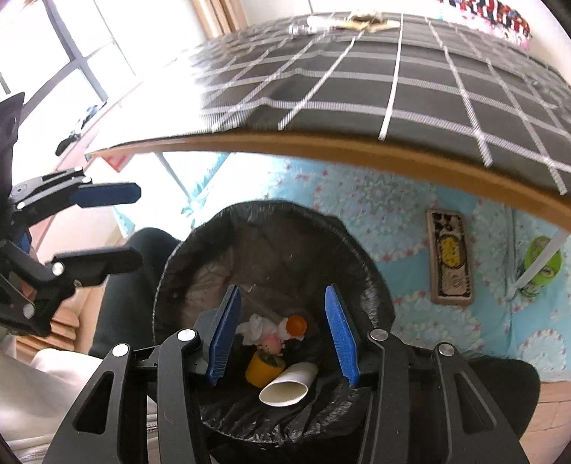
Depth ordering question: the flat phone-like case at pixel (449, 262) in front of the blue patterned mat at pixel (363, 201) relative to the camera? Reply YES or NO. YES
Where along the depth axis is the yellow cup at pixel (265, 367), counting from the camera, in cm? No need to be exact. 27 centimeters
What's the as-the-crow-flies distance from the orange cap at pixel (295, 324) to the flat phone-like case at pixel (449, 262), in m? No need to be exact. 0.25 meters
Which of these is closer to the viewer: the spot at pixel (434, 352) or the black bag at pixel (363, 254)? the spot at pixel (434, 352)
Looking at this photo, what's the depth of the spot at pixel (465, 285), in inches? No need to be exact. 10 inches
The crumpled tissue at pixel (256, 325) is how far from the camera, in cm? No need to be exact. 32 centimeters
